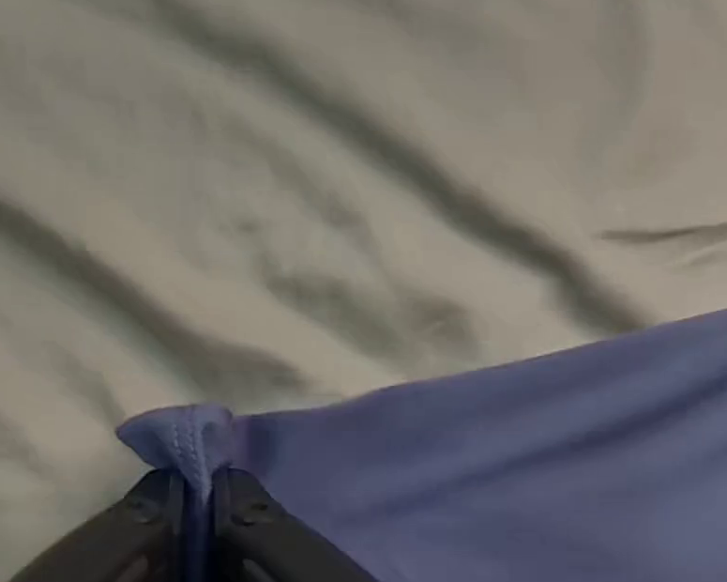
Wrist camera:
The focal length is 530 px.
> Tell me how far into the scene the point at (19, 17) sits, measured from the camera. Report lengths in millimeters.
150 mm
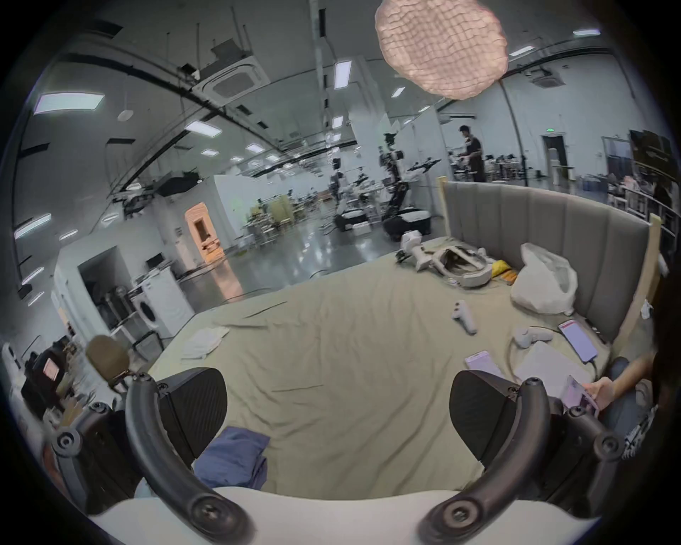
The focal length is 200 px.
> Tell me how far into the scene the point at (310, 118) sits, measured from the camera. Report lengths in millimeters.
6390 mm
